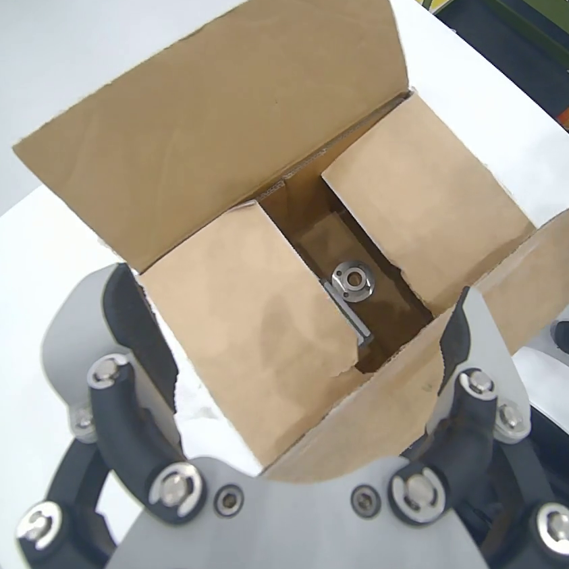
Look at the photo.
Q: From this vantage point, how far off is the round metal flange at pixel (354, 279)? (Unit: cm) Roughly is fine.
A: 42 cm
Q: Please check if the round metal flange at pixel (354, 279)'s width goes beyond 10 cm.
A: no
